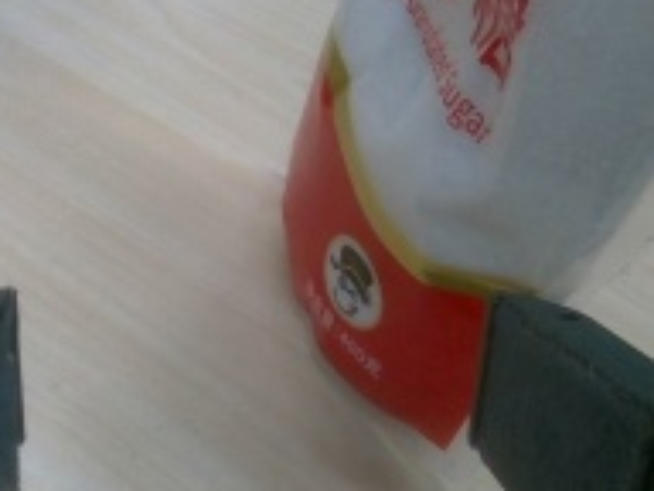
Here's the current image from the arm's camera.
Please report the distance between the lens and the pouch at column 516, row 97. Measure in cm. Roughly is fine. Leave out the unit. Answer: 13
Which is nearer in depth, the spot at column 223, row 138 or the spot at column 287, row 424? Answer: spot at column 287, row 424
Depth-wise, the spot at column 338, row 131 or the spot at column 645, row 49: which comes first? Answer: spot at column 645, row 49
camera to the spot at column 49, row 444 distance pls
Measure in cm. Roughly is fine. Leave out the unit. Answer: 16
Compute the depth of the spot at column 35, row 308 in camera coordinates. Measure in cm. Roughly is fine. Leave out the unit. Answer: 19
